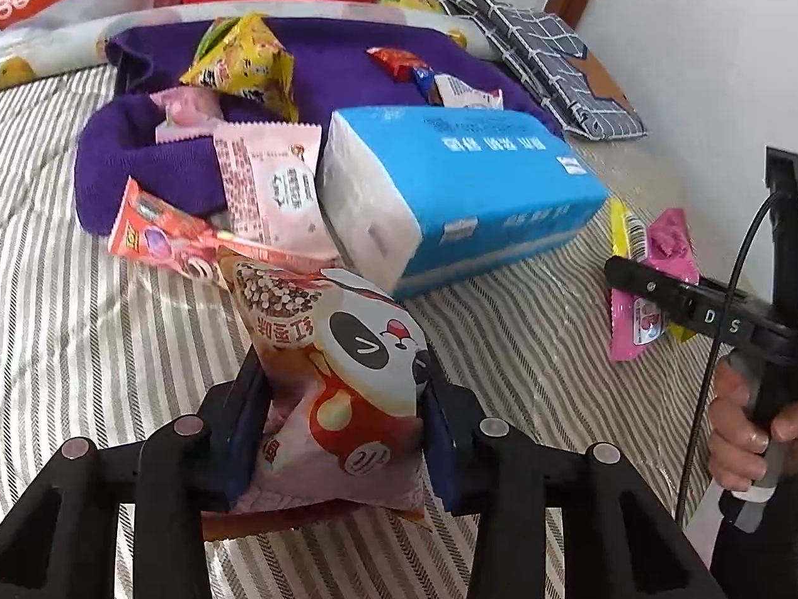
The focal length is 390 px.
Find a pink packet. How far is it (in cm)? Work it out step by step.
Location: (265, 161)
Opposite edges: (226, 198), (314, 186)
Size in the image = √((314 − 226)² + (198 − 186)²) = 89 px
Physical size ≈ 4.2 cm
Depth = focal length × physical size / size in the image = 390 × 4.2 / 89 = 18.4 cm
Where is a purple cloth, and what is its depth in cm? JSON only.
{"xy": [335, 73], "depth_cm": 31.4}
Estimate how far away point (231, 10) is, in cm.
29.9
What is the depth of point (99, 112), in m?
0.170
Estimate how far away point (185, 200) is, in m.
0.178
